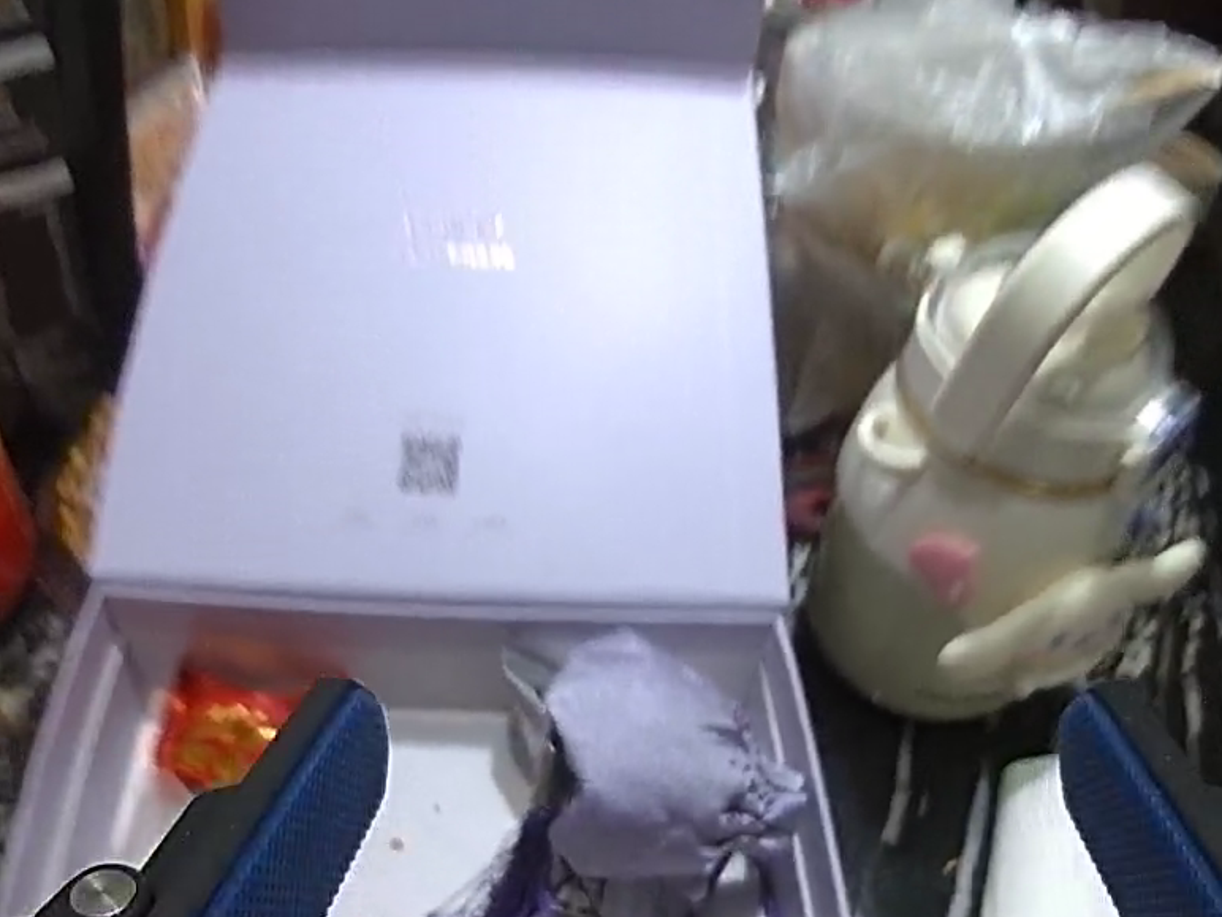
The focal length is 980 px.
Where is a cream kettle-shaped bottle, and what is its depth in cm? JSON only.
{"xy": [1007, 517], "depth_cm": 26.7}
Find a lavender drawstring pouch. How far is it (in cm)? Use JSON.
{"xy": [659, 754], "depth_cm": 22.3}
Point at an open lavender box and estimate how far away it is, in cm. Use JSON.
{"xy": [825, 857], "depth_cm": 23.6}
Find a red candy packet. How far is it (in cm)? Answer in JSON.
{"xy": [216, 730], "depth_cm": 25.5}
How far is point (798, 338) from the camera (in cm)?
42.4
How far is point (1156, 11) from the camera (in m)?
3.210
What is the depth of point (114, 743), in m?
0.255
